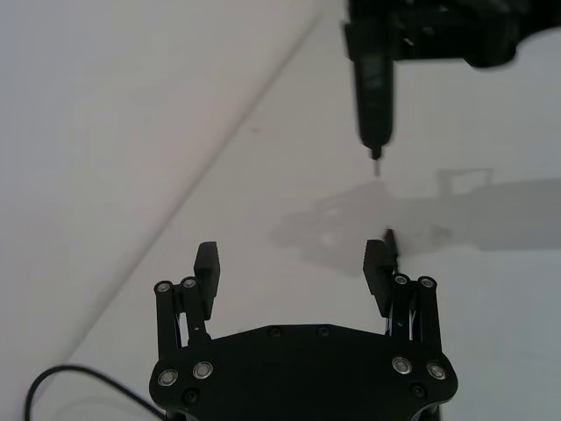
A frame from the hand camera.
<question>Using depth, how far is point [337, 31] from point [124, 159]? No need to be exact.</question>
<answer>about 45 centimetres</answer>
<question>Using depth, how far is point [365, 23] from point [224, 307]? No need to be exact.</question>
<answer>about 24 centimetres</answer>
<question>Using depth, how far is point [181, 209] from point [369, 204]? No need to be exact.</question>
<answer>about 24 centimetres</answer>
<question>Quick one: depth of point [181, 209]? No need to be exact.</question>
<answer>about 43 centimetres</answer>
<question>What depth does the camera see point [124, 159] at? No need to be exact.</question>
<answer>about 39 centimetres</answer>
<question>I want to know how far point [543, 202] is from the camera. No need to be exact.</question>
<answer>about 27 centimetres</answer>
